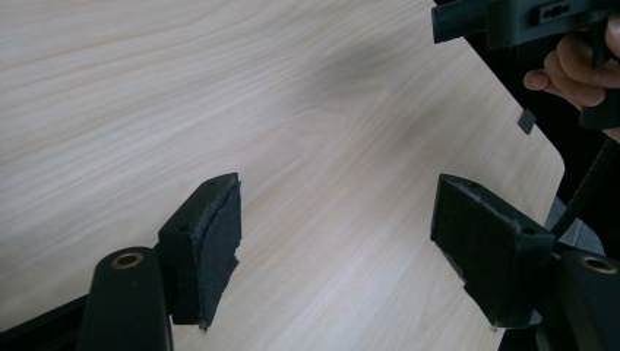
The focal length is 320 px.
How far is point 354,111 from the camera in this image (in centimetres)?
29.1

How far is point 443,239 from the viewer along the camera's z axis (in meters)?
0.094

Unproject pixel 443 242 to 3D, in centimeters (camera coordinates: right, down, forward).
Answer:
(3.9, 2.0, 9.3)

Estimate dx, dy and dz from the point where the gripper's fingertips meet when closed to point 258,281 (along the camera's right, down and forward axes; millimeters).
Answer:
(-43, 59, 87)

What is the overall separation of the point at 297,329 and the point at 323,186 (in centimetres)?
10.3

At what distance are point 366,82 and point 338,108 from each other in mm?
52

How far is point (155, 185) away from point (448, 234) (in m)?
0.170

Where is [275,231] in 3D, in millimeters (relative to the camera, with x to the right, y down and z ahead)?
(-24, 38, 217)

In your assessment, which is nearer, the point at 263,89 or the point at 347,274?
the point at 347,274

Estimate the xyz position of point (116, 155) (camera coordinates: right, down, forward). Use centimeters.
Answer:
(-11.7, -1.2, 19.1)

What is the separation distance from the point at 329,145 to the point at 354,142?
1.03 inches

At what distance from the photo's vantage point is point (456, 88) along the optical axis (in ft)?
1.248

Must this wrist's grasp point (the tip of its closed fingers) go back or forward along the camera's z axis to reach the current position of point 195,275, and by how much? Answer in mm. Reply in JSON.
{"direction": "back", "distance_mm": 44}

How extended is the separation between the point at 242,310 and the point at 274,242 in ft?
0.153

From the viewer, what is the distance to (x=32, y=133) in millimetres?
176

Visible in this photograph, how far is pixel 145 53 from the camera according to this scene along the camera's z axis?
223 millimetres

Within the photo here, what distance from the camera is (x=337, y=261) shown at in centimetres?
22.9

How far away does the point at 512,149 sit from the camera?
1.266ft

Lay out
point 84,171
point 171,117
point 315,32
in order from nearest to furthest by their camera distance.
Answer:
point 84,171
point 171,117
point 315,32

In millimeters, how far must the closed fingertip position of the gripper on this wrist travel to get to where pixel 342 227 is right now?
133

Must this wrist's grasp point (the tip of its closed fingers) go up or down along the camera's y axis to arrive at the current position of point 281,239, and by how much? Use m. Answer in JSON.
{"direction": "down", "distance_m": 0.036}

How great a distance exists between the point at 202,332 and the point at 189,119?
5.36 inches

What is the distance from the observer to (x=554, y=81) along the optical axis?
22.9 centimetres

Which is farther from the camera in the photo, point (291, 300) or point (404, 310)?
point (404, 310)

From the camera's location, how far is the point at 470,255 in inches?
3.23

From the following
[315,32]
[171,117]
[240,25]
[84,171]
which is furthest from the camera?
[315,32]
